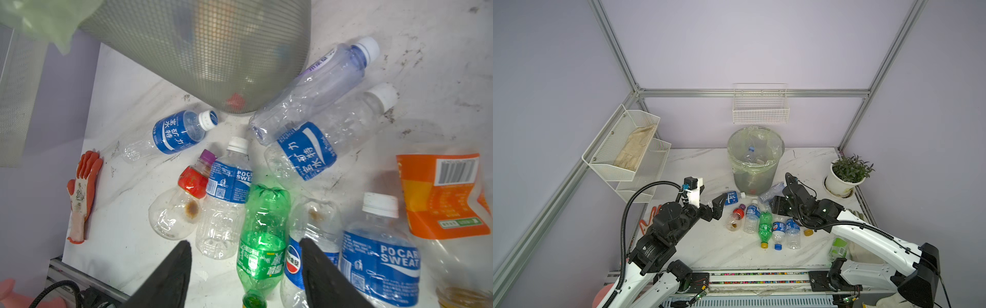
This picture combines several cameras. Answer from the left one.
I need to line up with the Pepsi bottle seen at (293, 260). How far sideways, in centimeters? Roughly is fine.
right 6 centimeters
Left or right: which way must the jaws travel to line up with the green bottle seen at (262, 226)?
right
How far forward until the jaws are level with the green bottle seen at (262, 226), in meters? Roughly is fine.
0.09 meters
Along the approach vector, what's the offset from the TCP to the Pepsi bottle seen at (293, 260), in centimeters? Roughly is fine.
6 centimeters
